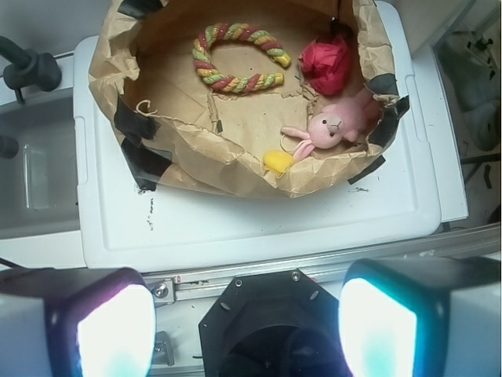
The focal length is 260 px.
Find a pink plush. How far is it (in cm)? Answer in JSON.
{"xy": [342, 119], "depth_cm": 25.9}
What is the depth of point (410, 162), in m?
0.290
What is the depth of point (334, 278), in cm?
28.1
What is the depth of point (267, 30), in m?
0.296
